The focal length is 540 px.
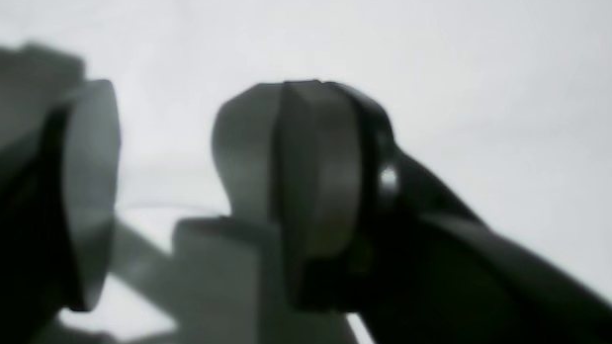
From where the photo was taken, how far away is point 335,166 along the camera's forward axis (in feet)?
0.277

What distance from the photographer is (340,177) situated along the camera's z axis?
8.4 centimetres

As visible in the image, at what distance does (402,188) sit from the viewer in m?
0.088

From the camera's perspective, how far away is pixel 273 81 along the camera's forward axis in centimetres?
13.0
